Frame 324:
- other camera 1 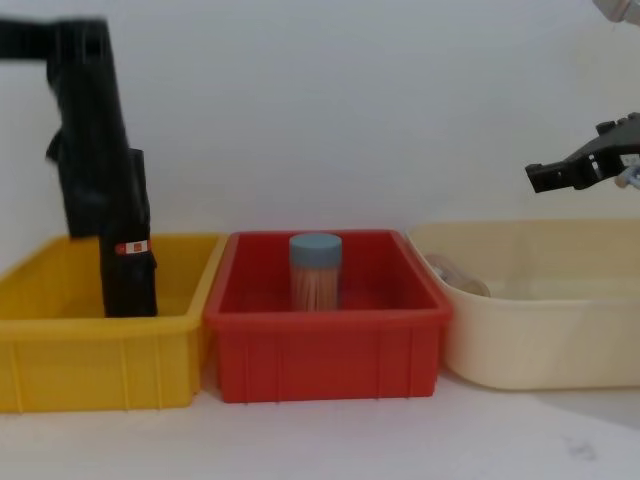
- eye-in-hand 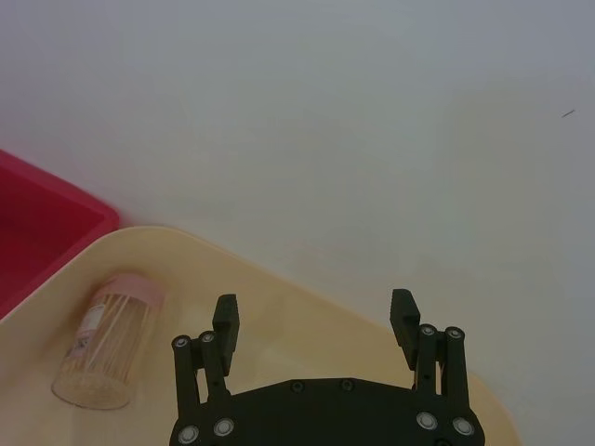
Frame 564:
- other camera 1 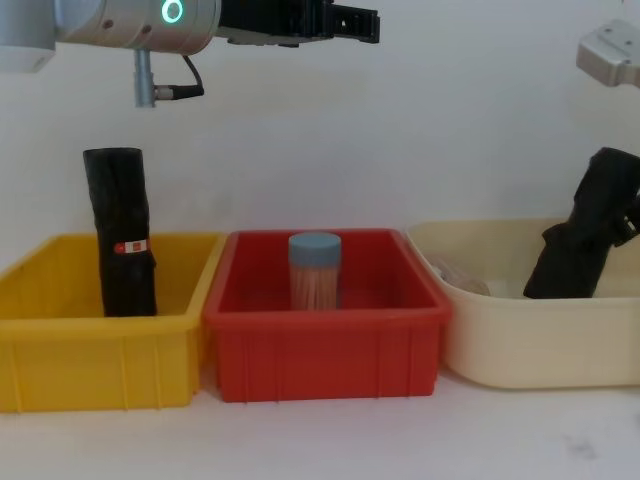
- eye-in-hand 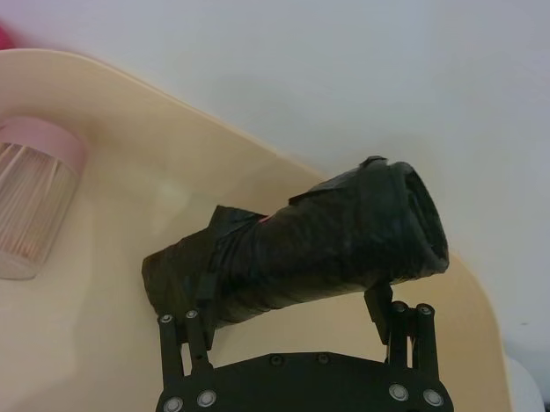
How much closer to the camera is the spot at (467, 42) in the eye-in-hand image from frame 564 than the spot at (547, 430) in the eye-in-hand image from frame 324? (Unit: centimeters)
16.4
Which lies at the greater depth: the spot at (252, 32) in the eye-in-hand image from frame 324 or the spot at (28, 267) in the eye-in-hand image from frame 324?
spot at (28, 267) in the eye-in-hand image from frame 324
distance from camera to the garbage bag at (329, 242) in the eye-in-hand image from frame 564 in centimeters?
14.0
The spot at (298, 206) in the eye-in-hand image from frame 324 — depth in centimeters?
26.5
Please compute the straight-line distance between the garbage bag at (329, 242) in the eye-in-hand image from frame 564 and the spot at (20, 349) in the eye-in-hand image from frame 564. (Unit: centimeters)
16.7
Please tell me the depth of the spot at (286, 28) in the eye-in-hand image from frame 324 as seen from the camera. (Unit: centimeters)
20.3
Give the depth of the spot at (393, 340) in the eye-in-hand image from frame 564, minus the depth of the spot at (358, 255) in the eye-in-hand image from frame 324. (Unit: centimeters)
-14.4
